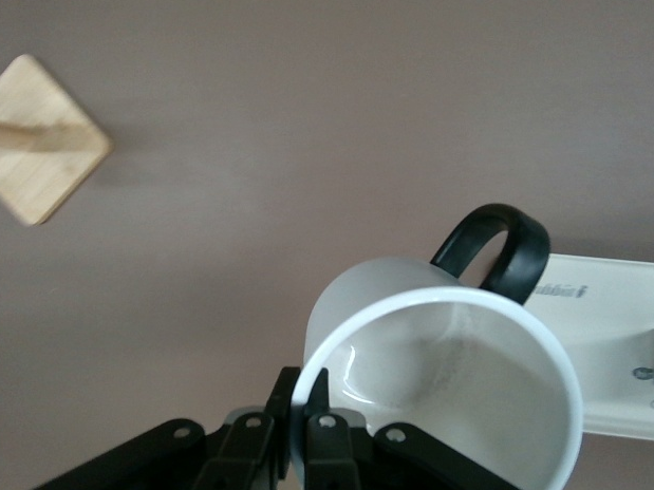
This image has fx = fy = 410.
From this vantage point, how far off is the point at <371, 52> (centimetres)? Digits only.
49
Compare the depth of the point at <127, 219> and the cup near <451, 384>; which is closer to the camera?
cup near <451, 384>
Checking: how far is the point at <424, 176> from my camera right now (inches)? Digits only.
20
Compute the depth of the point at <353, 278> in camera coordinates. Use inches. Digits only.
6
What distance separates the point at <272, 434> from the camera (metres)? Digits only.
0.11
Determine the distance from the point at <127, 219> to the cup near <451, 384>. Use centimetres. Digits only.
48
